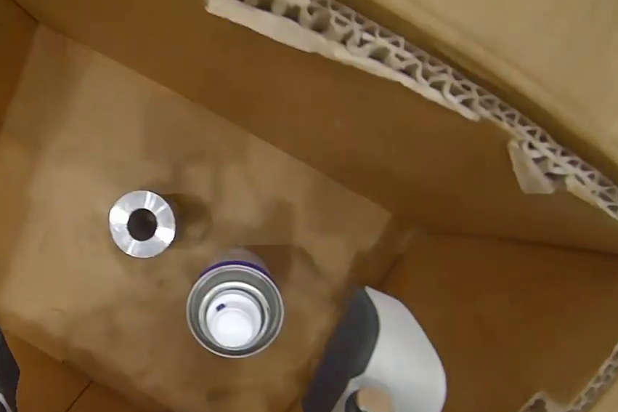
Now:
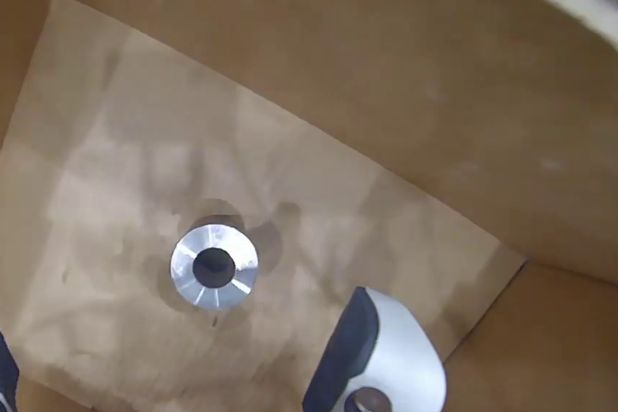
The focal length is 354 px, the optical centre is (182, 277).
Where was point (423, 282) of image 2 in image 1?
[330, 246]
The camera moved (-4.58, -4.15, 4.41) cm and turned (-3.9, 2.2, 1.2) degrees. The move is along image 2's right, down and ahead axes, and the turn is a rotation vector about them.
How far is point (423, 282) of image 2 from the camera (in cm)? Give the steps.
In image 1: (330, 246)
Lens distortion: too large to triangulate
Estimated depth ≈ 19.6 cm
